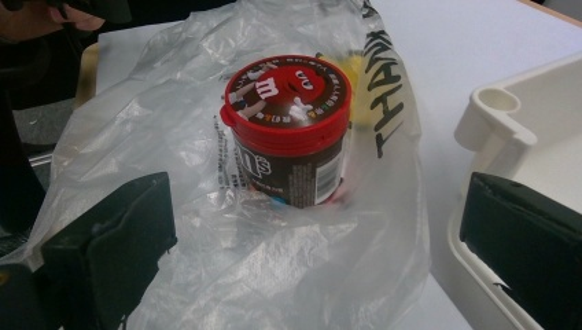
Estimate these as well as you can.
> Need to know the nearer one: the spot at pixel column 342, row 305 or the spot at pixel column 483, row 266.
Looks like the spot at pixel column 342, row 305.
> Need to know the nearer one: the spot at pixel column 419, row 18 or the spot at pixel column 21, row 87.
Looks like the spot at pixel column 21, row 87.
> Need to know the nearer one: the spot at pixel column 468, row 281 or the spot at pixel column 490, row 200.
Looks like the spot at pixel column 490, row 200.
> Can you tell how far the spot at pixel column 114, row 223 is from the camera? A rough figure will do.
The spot at pixel column 114, row 223 sits about 62 mm away.
